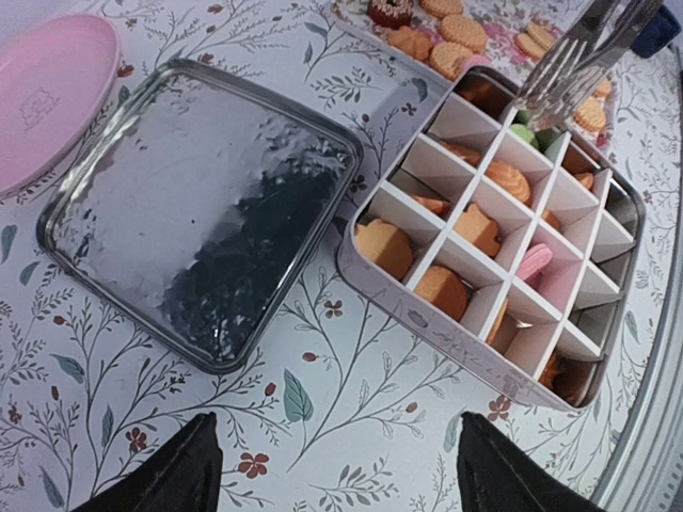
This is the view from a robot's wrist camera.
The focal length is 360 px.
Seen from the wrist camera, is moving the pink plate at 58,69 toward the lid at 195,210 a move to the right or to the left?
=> right
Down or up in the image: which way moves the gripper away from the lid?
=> down
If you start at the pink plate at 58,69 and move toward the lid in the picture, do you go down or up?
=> down
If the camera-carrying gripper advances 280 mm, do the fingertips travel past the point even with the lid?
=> yes
